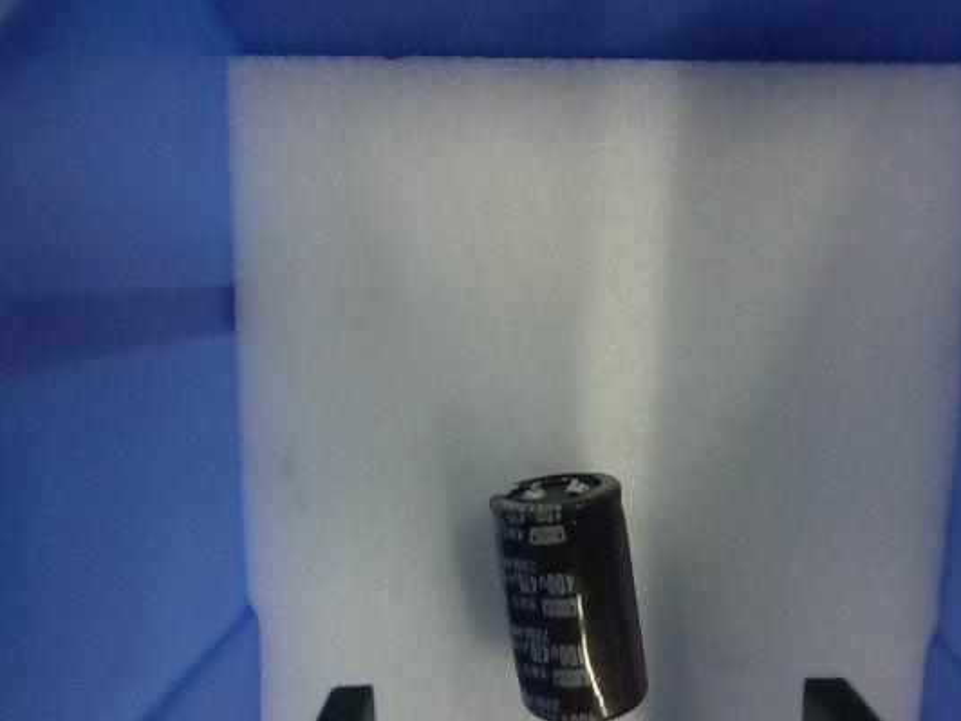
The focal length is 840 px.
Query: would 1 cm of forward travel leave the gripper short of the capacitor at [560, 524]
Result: yep
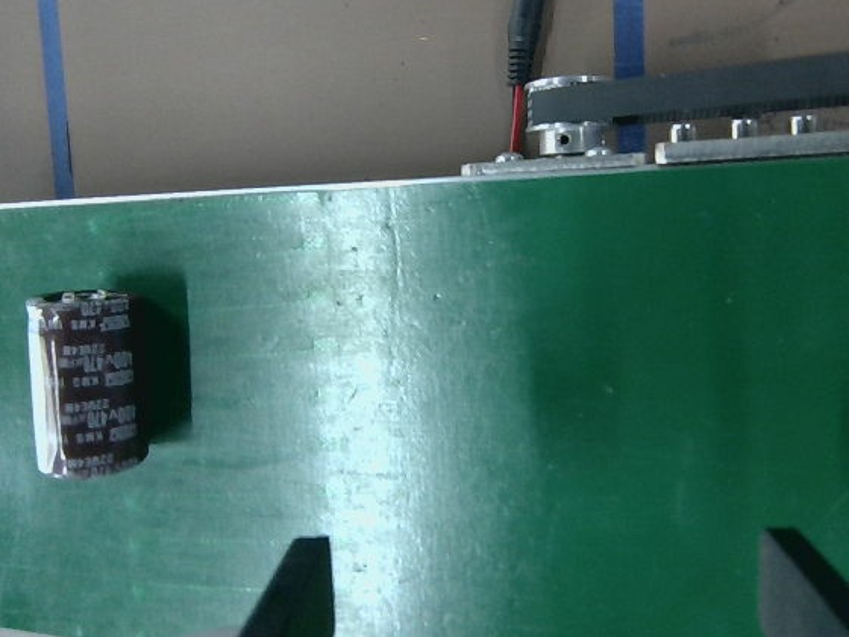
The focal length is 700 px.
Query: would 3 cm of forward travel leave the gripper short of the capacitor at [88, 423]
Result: yep
